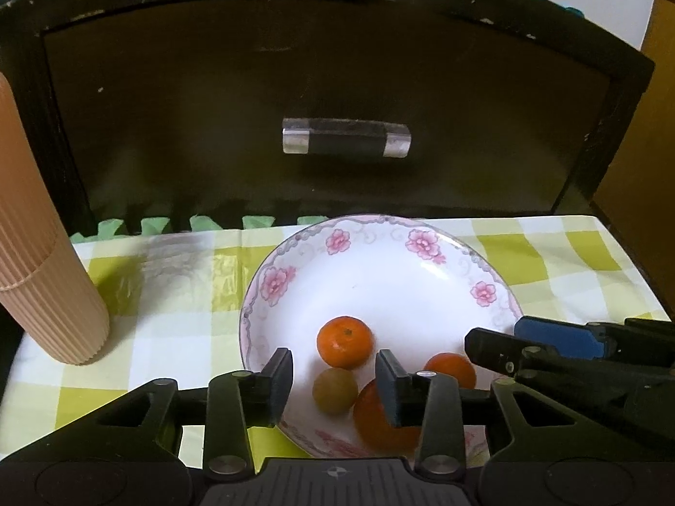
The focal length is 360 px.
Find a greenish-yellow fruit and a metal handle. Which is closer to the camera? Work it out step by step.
Greenish-yellow fruit: pixel (335, 390), depth ≈ 18.9 cm
Metal handle: pixel (344, 138), depth ≈ 23.8 cm
Depths: 18.9 < 23.8
Closer to the camera: greenish-yellow fruit
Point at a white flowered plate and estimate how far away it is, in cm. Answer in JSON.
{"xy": [260, 281], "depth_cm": 22.2}
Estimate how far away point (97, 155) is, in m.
0.234
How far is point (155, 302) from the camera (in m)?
0.240
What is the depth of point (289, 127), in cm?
23.1
